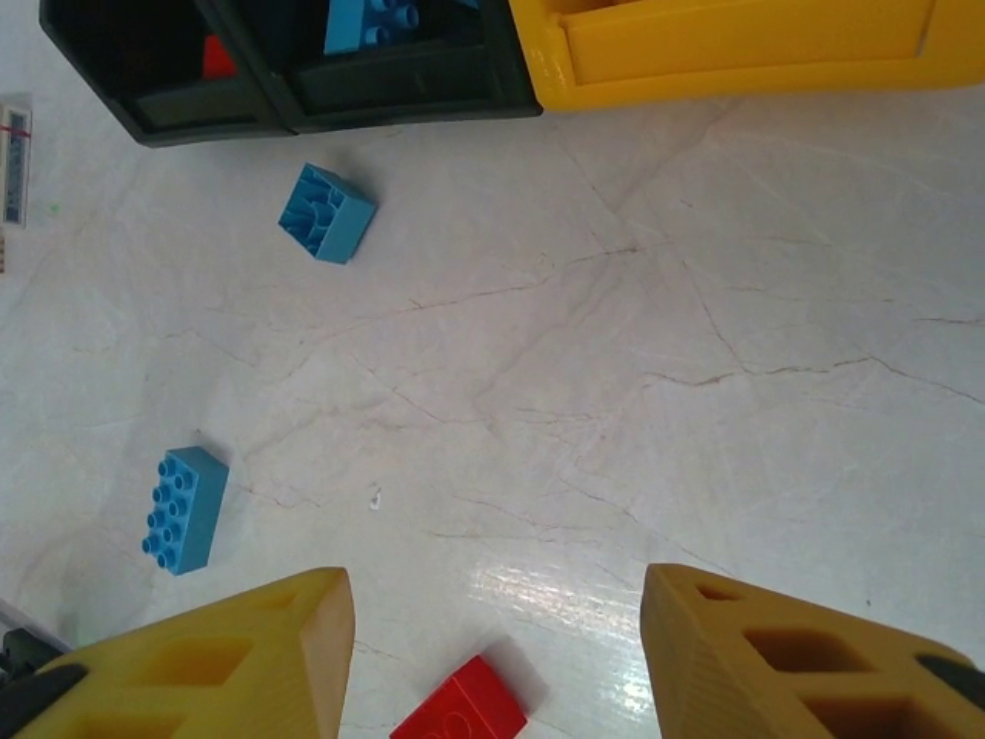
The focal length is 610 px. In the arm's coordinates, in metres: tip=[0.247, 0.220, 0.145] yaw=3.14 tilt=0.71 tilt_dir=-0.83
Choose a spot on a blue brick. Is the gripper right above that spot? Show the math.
Blue brick: pixel (360, 23)
Spot straight below the gripper: (688, 484)
Gap right in the picture ≈ -0.111 m
Gap up in the picture ≈ 0.180 m
Picture right, in the arm's axes = (cos(yaw), sin(yaw)) = (cos(3.14), sin(3.14)) = (-1.000, 0.002)
Picture up, in the arm's axes = (-sin(yaw), cos(yaw)) = (-0.002, -1.000)
Move = gap right × picture right + gap up × picture up = -0.111 × (-1.000, 0.002) + 0.180 × (-0.002, -1.000) = (0.111, -0.180) m
Target = tip + move = (0.247, 0.220) + (0.111, -0.180) = (0.358, 0.040) m
Length of the move = √(0.111² + (-0.180)²) = 0.211 m
Lined up (within 0.02 m)? 0.211 ≥ 0.02, so no
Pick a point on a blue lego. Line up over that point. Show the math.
Blue lego: pixel (190, 491)
Spot straight below the gripper: (688, 484)
Gap right in the picture ≈ -0.256 m
Gap up in the picture ≈ -0.016 m
Picture right, in the arm's axes = (cos(yaw), sin(yaw)) = (cos(3.14), sin(3.14)) = (-1.000, 0.002)
Picture up, in the arm's axes = (-sin(yaw), cos(yaw)) = (-0.002, -1.000)
Move = gap right × picture right + gap up × picture up = -0.256 × (-1.000, 0.002) + (-0.016) × (-0.002, -1.000) = (0.256, 0.015) m
Target = tip + move = (0.247, 0.220) + (0.256, 0.015) = (0.503, 0.235) m
Length of the move = √(0.256² + 0.015²) = 0.256 m
Lined up to begin with (within 0.02 m)? 0.256 ≥ 0.02, so no
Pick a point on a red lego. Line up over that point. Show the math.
Red lego: pixel (473, 707)
Spot straight below the gripper: (688, 484)
Gap right in the picture ≈ -0.077 m
Gap up in the picture ≈ -0.085 m
Picture right, in the arm's axes = (cos(yaw), sin(yaw)) = (cos(3.14), sin(3.14)) = (-1.000, 0.002)
Picture up, in the arm's axes = (-sin(yaw), cos(yaw)) = (-0.002, -1.000)
Move = gap right × picture right + gap up × picture up = -0.077 × (-1.000, 0.002) + (-0.085) × (-0.002, -1.000) = (0.077, 0.085) m
Target = tip + move = (0.247, 0.220) + (0.077, 0.085) = (0.324, 0.305) m
Length of the move = √(0.077² + 0.085²) = 0.115 m
Lined up to begin with (within 0.02 m)? 0.115 ≥ 0.02, so no
